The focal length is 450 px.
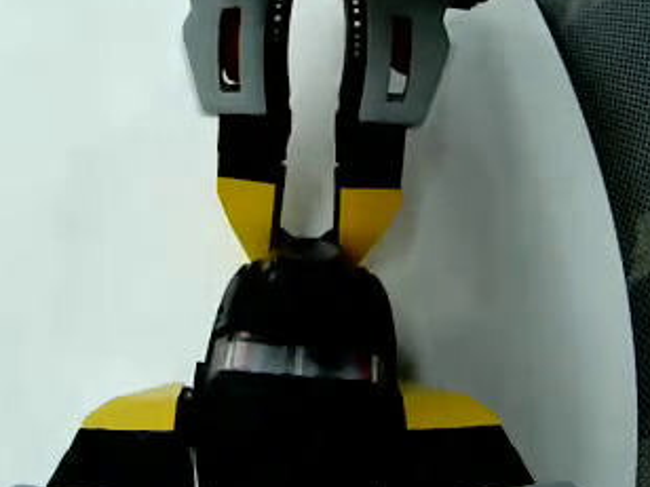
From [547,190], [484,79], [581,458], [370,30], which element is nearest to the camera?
[370,30]

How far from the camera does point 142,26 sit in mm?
233

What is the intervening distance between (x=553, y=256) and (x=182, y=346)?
0.166 m

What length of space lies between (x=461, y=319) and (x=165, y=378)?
0.394 feet

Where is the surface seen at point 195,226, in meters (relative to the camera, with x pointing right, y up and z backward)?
(-0.056, 0.006, -0.188)

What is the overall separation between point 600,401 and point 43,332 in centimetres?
24.4

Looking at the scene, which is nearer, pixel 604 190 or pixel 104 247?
pixel 104 247

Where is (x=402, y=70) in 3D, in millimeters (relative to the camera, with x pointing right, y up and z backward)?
(24, 52, -129)

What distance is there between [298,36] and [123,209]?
0.135 meters

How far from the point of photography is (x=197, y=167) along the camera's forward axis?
199mm

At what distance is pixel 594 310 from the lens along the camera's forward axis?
0.181 metres

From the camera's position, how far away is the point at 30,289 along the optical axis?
0.563ft

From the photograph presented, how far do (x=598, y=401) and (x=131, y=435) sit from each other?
0.184 m

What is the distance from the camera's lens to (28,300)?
0.170 metres

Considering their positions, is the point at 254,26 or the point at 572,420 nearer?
the point at 254,26

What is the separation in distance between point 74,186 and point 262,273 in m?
0.145

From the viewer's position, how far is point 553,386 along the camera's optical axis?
0.169 m

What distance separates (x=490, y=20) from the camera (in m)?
0.249

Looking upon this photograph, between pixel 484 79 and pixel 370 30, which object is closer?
pixel 370 30

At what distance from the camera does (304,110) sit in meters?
0.213

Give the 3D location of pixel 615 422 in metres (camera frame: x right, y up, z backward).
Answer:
(0.130, -0.087, -0.162)

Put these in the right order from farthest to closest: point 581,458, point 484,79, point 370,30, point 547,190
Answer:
point 484,79, point 547,190, point 581,458, point 370,30

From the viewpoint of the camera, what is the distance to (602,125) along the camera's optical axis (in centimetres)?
24.0
